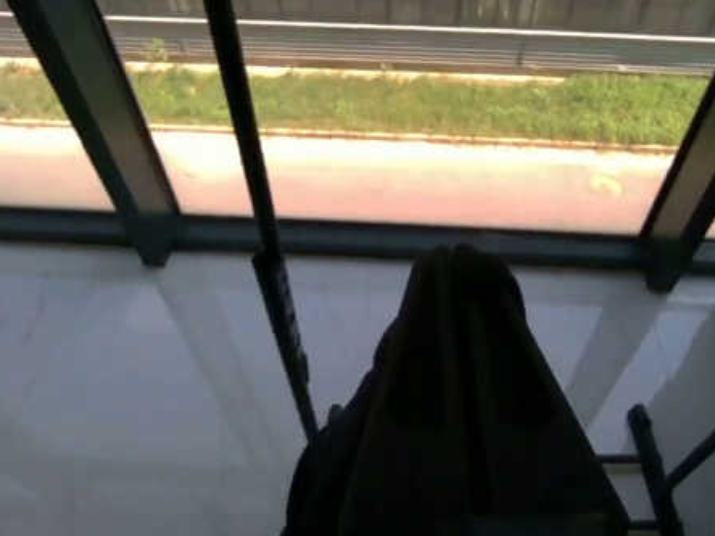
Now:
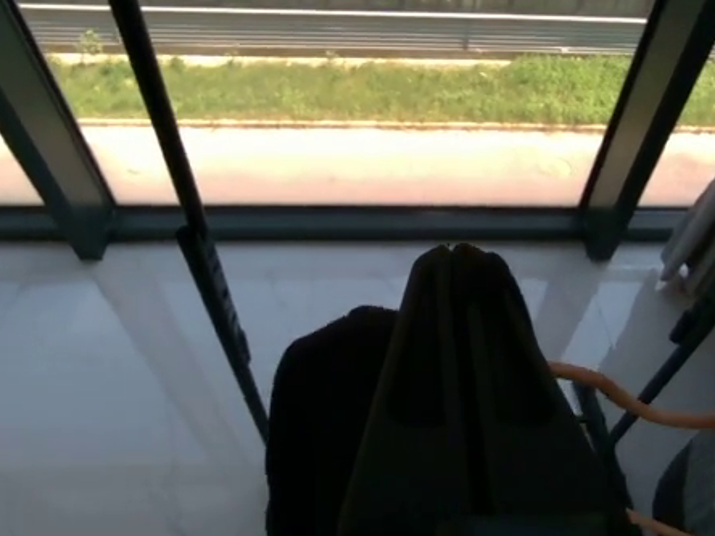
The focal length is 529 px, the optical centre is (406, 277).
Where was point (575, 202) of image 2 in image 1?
[637, 230]
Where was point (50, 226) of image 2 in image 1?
[119, 231]
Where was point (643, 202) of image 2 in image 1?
[711, 233]
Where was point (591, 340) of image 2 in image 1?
[647, 373]
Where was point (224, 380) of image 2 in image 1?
[274, 391]
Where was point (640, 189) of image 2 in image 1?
[709, 220]
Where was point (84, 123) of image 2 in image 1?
[151, 128]
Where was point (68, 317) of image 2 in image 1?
[129, 320]
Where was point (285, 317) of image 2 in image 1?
[336, 332]
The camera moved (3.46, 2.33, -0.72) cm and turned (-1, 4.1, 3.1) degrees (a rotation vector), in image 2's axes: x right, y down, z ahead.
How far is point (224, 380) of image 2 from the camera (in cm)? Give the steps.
Same point in image 1: (274, 391)
Lens distortion: small
With the camera's turn undone = (274, 391) rotated by (1, -4.1, -3.1) degrees = (240, 392)
Parallax in x = 240 - 224 = 16 px
Pixels from centre = 240 - 406 = -166 px
Depth = (focal length * move right - pixels from centre * move ahead) / parallax = (529 * 3.46 - (-166) * (-0.72)) / 16 = (1830.34 - 119.52) / 16 = 1710.82 / 16 = 106.9 cm
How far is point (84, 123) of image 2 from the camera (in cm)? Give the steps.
Same point in image 1: (151, 128)
Lens distortion: small
With the camera's turn undone = (151, 128) rotated by (1, -4.1, -3.1) degrees = (93, 128)
Parallax in x = 93 - 84 = 9 px, too small to triangulate
Depth by eye: about 115.2 cm
